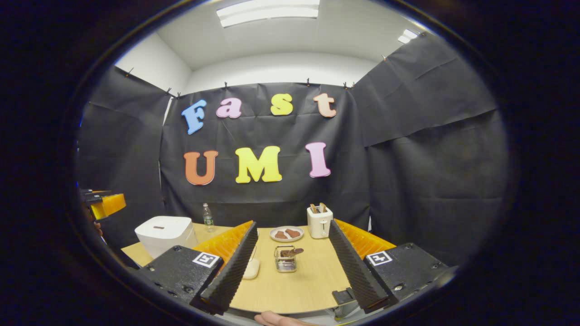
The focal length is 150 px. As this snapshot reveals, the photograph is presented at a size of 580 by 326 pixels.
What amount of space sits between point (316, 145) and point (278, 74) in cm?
105.1

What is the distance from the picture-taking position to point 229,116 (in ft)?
3.543

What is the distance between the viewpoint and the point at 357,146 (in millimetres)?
1127

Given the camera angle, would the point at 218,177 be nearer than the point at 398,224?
No

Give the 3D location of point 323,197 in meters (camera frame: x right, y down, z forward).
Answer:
(0.253, 0.278, 1.084)

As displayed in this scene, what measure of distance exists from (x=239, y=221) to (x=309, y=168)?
70.8 cm

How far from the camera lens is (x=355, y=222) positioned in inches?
42.51

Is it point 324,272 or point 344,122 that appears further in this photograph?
point 344,122

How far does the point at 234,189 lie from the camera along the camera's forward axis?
1.017m

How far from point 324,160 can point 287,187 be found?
37.4 cm

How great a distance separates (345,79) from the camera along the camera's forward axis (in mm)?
1346

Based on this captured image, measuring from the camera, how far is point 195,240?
16.72 inches

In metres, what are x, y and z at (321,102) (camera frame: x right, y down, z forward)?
(0.279, -0.654, 1.180)

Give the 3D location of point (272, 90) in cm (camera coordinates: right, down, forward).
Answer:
(-16.9, -77.6, 114.6)

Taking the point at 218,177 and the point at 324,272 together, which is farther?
the point at 218,177

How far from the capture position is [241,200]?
1007 millimetres

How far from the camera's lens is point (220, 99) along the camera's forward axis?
107.7 cm

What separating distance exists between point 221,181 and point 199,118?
678mm

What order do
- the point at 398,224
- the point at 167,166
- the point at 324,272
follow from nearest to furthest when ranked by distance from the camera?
the point at 324,272, the point at 398,224, the point at 167,166

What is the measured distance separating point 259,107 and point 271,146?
1.348 ft

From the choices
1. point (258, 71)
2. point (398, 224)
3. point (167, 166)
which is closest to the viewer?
point (398, 224)

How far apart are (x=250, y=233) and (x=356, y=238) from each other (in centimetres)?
10.1

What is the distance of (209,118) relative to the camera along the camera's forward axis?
1.046m
